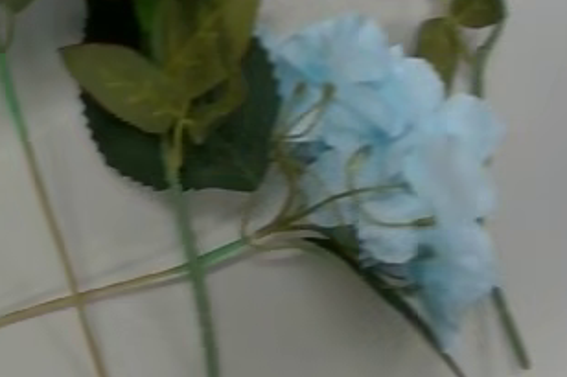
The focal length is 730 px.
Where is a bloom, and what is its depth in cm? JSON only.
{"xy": [369, 138], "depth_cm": 31.7}
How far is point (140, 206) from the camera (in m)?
0.340
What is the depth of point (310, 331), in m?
0.364
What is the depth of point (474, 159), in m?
0.326
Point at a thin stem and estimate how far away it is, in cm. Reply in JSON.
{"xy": [0, 59], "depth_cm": 31.5}
